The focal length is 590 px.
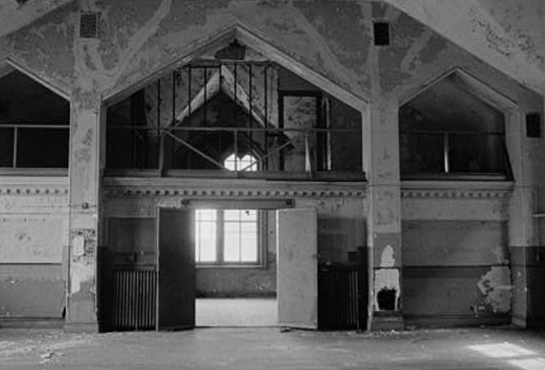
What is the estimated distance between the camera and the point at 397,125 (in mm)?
8989

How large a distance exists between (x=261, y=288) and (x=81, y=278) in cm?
709

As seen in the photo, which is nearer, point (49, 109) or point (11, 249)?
point (11, 249)

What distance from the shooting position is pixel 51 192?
8.67 metres

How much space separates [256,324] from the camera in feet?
30.7

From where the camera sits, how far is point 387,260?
28.5 ft

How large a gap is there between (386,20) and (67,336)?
6.55m

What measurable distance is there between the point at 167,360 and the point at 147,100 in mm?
6885

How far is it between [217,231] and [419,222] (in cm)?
727

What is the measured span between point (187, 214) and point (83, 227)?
1.53 meters

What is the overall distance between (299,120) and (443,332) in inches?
219

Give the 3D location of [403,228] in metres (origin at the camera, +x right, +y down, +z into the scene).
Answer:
(2.01, 0.67, 9.06)

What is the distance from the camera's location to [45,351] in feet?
22.1

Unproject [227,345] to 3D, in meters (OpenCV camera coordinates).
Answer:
(-0.57, 2.02, 7.34)

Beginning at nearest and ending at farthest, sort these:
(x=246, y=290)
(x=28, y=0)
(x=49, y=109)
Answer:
(x=28, y=0), (x=49, y=109), (x=246, y=290)

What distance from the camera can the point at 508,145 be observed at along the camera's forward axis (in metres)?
9.37

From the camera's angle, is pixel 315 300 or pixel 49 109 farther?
pixel 49 109

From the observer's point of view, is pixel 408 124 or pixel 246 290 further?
pixel 246 290

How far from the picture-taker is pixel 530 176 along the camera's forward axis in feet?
29.6

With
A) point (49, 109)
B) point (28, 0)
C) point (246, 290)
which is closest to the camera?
point (28, 0)

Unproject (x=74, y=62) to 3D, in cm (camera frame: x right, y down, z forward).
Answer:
(-291, -180, 863)

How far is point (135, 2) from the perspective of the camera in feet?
28.8

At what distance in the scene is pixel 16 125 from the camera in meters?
8.62
